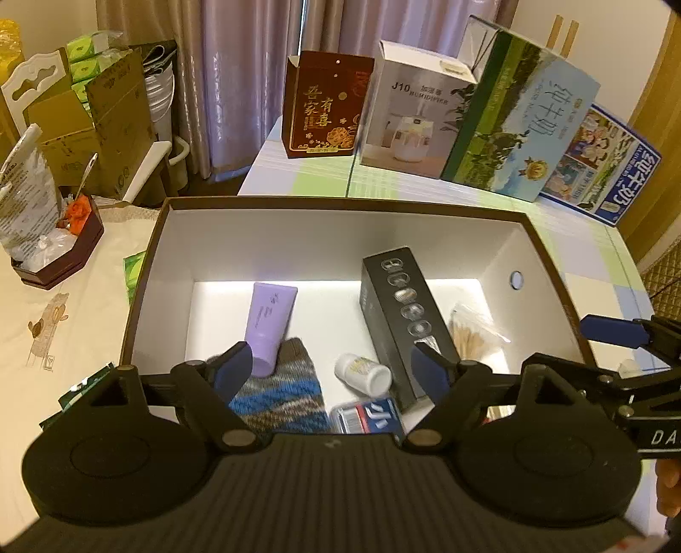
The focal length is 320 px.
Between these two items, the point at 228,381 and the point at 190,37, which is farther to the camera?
the point at 190,37

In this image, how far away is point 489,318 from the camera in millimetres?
334

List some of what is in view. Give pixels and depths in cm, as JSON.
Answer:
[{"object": "storage box", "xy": [145, 272], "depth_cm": 18.6}]

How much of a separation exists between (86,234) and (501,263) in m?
0.854

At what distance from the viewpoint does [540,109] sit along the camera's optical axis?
34.5cm

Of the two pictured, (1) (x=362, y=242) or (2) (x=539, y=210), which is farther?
(2) (x=539, y=210)

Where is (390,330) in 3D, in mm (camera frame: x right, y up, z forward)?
(42, -43, 224)

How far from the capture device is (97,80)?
0.545m

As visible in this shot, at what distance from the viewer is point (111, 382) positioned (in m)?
0.075

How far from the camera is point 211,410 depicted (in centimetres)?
7.1

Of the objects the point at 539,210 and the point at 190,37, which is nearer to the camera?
the point at 539,210

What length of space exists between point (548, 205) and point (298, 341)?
1.777ft

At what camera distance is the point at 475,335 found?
0.301 m

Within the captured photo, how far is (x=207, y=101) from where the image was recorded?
1229 millimetres

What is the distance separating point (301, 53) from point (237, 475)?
420mm

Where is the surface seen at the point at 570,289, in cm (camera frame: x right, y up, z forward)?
(36.2, -2.9, 38.3)

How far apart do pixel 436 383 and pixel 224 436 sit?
0.276 ft

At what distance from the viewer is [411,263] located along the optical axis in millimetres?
258
